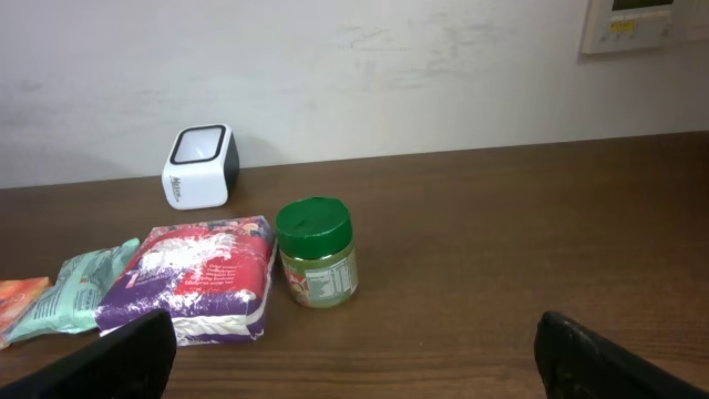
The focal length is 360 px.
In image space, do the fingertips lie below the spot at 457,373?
no
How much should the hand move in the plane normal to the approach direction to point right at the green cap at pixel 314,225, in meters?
left by 0.03 m, down by 0.08 m
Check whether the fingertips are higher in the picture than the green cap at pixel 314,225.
no
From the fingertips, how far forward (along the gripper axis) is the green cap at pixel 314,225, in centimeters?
19 cm
